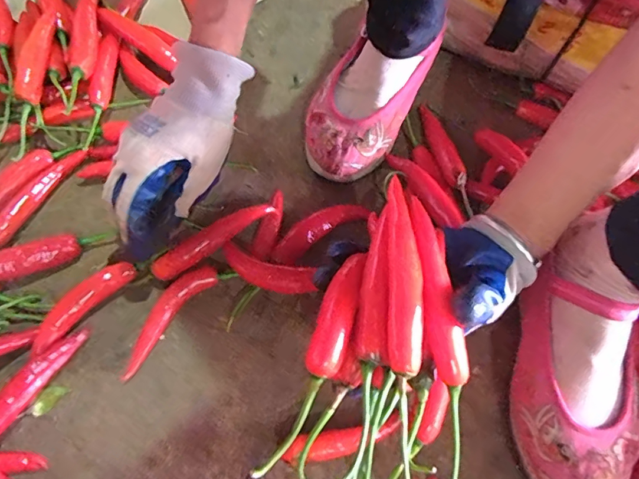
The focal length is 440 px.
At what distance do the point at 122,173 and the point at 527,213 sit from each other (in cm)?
30.1

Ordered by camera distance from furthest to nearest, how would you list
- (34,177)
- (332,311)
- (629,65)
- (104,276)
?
(34,177) → (104,276) → (629,65) → (332,311)

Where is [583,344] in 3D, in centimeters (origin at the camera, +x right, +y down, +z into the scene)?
(18.9, 7.5, 31.6)

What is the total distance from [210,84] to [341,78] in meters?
0.173

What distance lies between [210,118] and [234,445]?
248 millimetres

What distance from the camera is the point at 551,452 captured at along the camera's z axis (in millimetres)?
306

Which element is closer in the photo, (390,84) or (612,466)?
(612,466)

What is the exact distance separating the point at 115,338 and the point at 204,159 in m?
0.171

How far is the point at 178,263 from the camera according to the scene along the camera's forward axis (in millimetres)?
379

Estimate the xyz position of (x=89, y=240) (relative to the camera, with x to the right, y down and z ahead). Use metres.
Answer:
(-0.206, 0.001, 0.398)

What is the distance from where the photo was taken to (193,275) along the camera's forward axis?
38.0cm

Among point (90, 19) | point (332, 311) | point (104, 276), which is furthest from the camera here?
point (90, 19)

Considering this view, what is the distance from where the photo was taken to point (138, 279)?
38.3 cm

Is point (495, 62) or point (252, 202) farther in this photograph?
point (495, 62)

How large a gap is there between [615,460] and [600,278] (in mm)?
126

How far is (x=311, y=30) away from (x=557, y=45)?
0.275 meters

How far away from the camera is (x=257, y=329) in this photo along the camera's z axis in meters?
0.374

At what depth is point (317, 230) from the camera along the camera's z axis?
1.338ft

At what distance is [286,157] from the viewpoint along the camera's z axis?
1.525ft

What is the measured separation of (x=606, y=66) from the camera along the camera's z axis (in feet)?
1.018

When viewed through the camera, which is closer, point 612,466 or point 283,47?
point 612,466

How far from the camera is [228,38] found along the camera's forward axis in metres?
0.328

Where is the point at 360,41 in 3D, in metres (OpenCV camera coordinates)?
(0.042, -0.203, 0.453)
